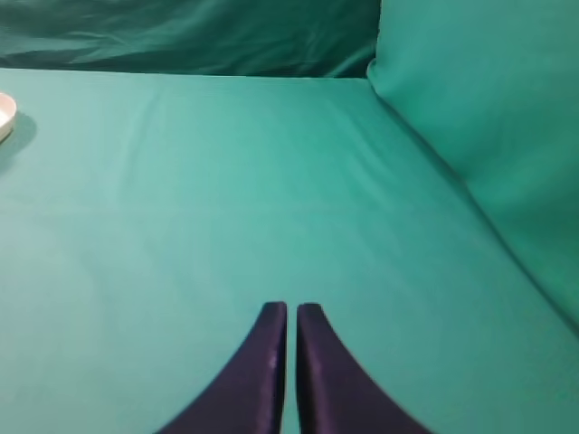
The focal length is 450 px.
Estimate depth: the surface at (260,369). Round it.
=> 8 centimeters.
How far from the surface at (189,389) is the surface at (260,369)? Round it.
=> 22 centimeters.
Who's farther from the camera here, the surface at (337,400) or the surface at (189,389)?
=> The surface at (189,389).
How far off is the surface at (251,413) from the surface at (278,336)? Round it.
=> 3 centimeters.
Checking: how far is the surface at (247,383) from my camera right now? Round it.
=> 8 centimeters.
What's the camera depth reading for the surface at (205,402)? Round it.
=> 7 centimeters.
Now determine: the surface at (278,336) or the surface at (251,413), which is farther from the camera?
=> The surface at (278,336).
